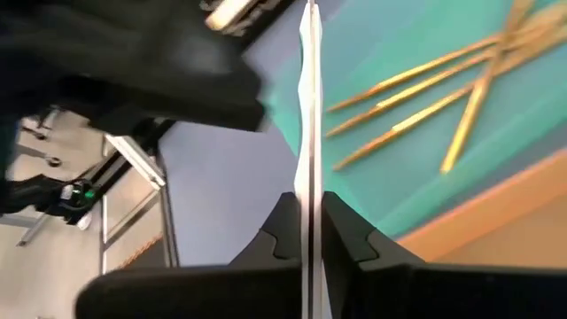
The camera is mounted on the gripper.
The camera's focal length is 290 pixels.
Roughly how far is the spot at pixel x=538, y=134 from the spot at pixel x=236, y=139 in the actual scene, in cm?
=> 32.3cm
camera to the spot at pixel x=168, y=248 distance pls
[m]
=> 0.392m
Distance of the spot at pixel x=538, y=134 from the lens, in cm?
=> 20.4cm
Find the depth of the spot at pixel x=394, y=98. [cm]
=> 27.7cm
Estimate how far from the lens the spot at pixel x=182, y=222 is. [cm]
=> 40.6cm
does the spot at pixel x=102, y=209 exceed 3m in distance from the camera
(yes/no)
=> no
